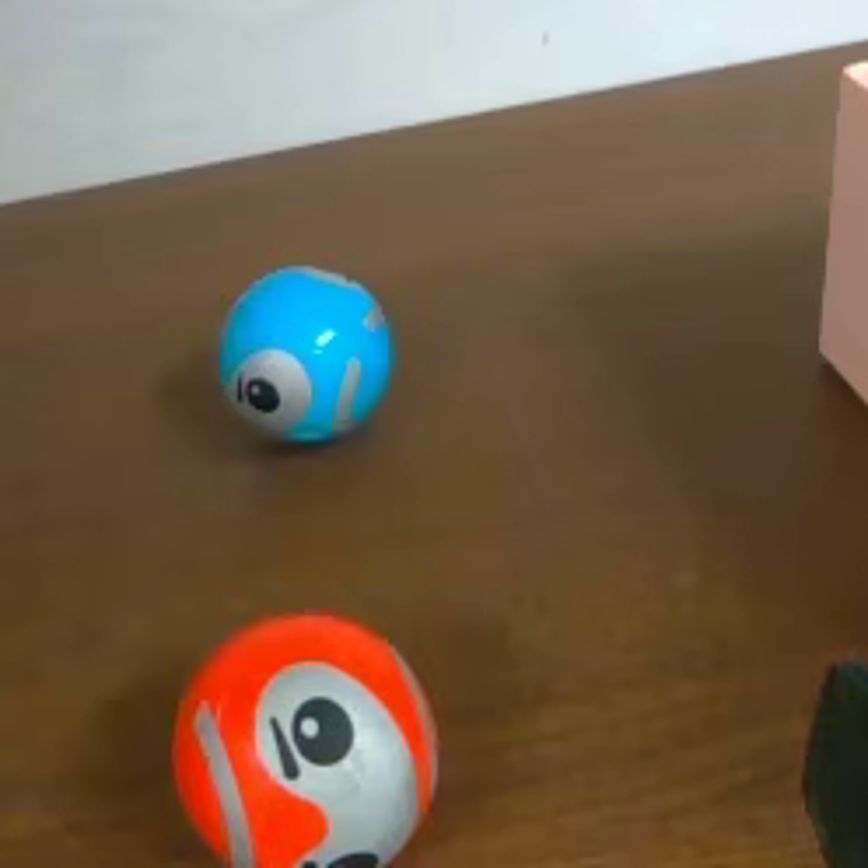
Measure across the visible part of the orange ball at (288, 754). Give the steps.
Physical size ~ 5.6 cm
Edge pixels: (173, 754), (435, 754)
Size in pixels = 435 - 173 = 262 px
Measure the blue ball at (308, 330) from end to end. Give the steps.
Physical size ~ 5.8 cm
Edge pixels: (308, 267), (308, 439)
Size in pixels = 439 - 267 = 172 px
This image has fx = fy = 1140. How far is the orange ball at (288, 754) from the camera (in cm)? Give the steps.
Depth = focal length * physical size / size in pixels = 1140 * 5.6 / 262 = 24.4 cm
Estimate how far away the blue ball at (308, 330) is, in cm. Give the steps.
Depth = focal length * physical size / size in pixels = 1140 * 5.8 / 172 = 38.4 cm
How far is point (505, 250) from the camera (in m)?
0.487
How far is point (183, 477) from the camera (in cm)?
39.6
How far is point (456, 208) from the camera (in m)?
0.527
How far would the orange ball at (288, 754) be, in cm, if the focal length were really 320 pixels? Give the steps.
Depth = focal length * physical size / size in pixels = 320 * 5.6 / 262 = 6.8 cm
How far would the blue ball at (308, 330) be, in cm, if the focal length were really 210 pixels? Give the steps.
Depth = focal length * physical size / size in pixels = 210 * 5.8 / 172 = 7.1 cm
